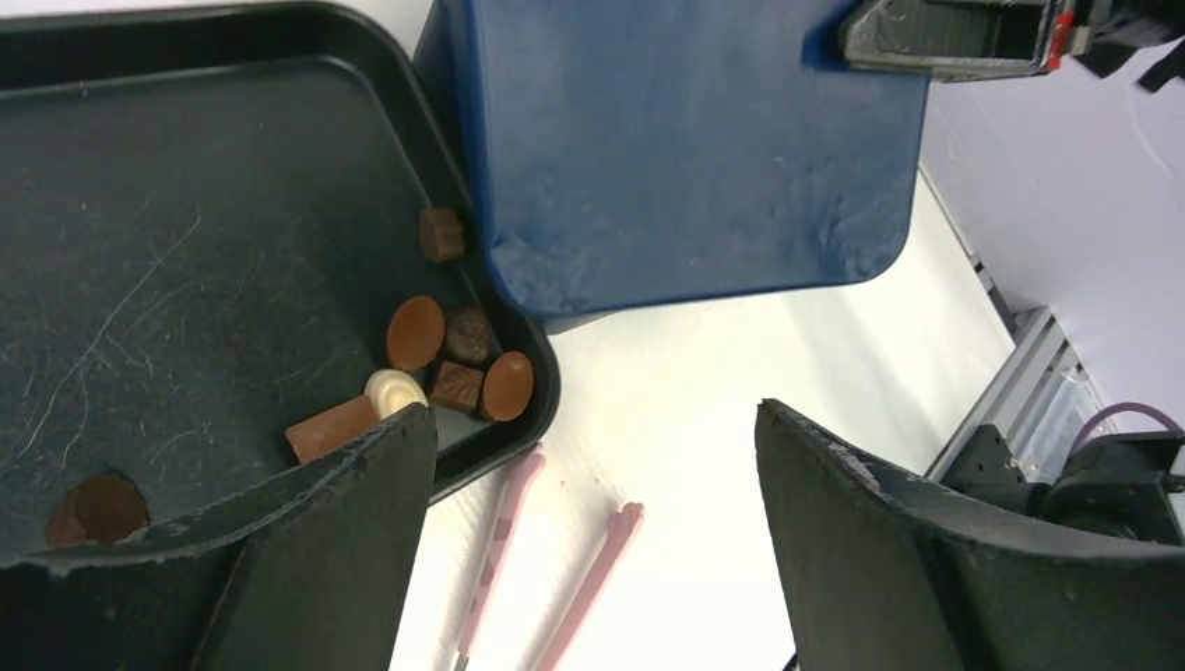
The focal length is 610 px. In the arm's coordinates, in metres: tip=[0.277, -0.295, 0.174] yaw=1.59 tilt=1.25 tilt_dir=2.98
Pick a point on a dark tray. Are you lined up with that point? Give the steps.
Dark tray: at (228, 164)
Where the gripper would land, going straight down: (434, 474)
Gap right in the image ≈ -0.106 m
Gap up in the image ≈ 0.133 m
Image right, in the arm's axes = (cos(yaw), sin(yaw)) = (cos(1.59), sin(1.59)) = (-0.019, 1.000)
Image up, in the arm's axes = (-sin(yaw), cos(yaw)) = (-1.000, -0.019)
Move = gap right × image right + gap up × image up = -0.106 × (-0.019, 1.000) + 0.133 × (-1.000, -0.019) = (-0.131, -0.109) m
New position = tip + move = (0.277, -0.295) + (-0.131, -0.109) = (0.146, -0.404) m
Distance to move = √((-0.131)² + (-0.109)²) = 0.170 m
Lined up (within 0.02 m)? 0.170 ≥ 0.02, so no
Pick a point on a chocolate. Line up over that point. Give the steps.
Chocolate: at (417, 322)
Where the gripper would land, going straight down: (434, 474)
Gap right in the image ≈ -0.019 m
Gap up in the image ≈ 0.066 m
Image right, in the arm's axes = (cos(yaw), sin(yaw)) = (cos(1.59), sin(1.59)) = (-0.019, 1.000)
Image up, in the arm's axes = (-sin(yaw), cos(yaw)) = (-1.000, -0.019)
Move = gap right × image right + gap up × image up = -0.019 × (-0.019, 1.000) + 0.066 × (-1.000, -0.019) = (-0.066, -0.020) m
New position = tip + move = (0.277, -0.295) + (-0.066, -0.020) = (0.211, -0.315) m
Distance to move = √((-0.066)² + (-0.020)²) = 0.069 m
Lined up before moving (within 0.02 m)? 0.069 ≥ 0.02, so no
